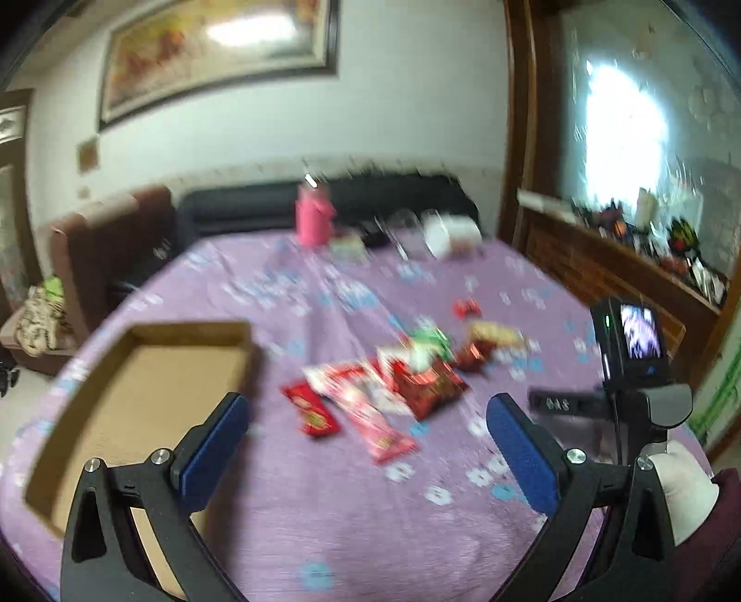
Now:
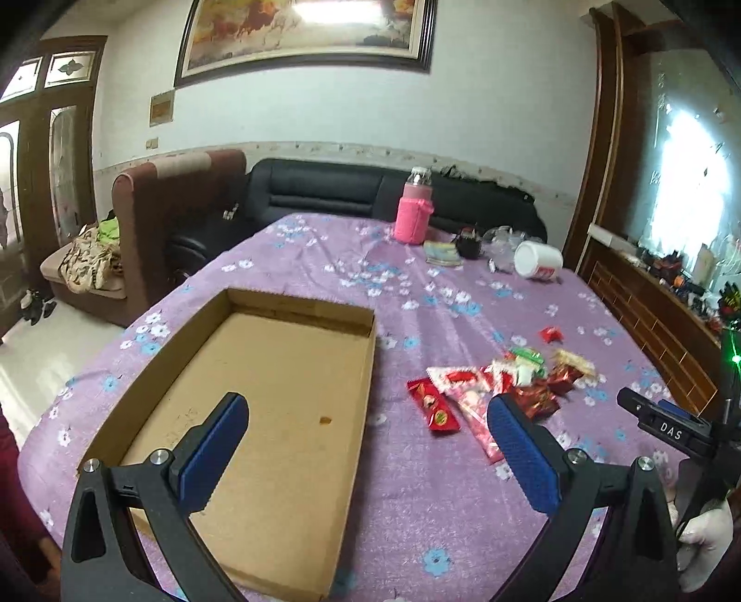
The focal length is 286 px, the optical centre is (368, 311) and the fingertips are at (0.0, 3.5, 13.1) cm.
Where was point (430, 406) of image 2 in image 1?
[306, 410]
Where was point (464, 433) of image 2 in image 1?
[348, 434]
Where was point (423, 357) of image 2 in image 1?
[308, 359]
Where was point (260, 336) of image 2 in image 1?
[160, 365]
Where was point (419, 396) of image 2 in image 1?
[297, 401]
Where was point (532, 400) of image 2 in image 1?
[430, 388]
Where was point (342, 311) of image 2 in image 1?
[222, 327]
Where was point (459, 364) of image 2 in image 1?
[345, 360]
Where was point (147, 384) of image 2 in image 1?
[70, 422]
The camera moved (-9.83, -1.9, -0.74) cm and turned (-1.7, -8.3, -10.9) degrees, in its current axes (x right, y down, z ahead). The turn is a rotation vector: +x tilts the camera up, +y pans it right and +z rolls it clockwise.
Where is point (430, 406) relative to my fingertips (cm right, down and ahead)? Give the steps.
In image 1: (306, 410)
Lens distortion: too large to triangulate
Estimated depth ≈ 26.3 cm
Right of the camera ≈ 6.0 cm
Down from the camera ≈ 9.3 cm
Offset = (right, down, depth) - fingertips = (6.0, 9.3, 26.3) - (0.0, 3.5, 13.1) = (6.0, 5.8, 13.2) cm
Is that point where the fingertips would close? no
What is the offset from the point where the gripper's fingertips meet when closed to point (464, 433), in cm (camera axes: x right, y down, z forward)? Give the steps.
In image 1: (348, 434)
Lens distortion: too large to triangulate
Estimated depth ≈ 25.3 cm
Right of the camera ≈ 9.5 cm
Down from the camera ≈ 12.1 cm
Offset = (right, down, depth) - fingertips = (9.5, 12.1, 25.3) - (0.0, 3.5, 13.1) = (9.5, 8.6, 12.2) cm
Is that point where the fingertips would close? no
